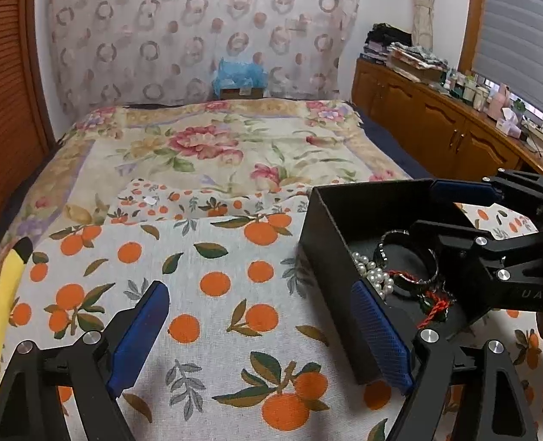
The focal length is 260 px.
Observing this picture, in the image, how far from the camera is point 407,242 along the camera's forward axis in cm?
22.3

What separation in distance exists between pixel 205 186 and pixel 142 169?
0.245 metres

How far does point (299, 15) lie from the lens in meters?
1.475

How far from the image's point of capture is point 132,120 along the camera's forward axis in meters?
0.992

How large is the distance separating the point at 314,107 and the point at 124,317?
1.355 metres

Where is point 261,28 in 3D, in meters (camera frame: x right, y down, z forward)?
(-0.061, -1.367, 1.517)

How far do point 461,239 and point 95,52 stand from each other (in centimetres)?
209.1

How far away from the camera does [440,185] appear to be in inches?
7.00

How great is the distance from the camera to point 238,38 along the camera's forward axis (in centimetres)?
153.3

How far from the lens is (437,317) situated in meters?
0.167

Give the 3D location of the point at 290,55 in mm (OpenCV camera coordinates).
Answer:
(157, -1230, 1685)

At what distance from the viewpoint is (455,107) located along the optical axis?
1108 mm

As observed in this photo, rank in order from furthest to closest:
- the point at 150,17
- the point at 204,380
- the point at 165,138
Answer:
the point at 150,17 → the point at 165,138 → the point at 204,380

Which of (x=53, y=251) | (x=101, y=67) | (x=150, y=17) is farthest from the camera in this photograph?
(x=101, y=67)

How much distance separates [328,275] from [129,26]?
1.956 meters

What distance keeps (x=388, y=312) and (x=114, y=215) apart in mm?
637

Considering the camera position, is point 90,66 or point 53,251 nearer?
point 53,251

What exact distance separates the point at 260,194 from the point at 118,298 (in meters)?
0.497

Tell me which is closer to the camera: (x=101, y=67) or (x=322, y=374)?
(x=322, y=374)

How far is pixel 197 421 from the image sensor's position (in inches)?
4.49

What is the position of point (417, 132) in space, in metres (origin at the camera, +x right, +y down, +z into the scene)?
(0.940, -0.556, 1.436)

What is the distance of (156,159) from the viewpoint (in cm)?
80.3

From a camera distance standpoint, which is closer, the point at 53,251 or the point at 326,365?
the point at 326,365
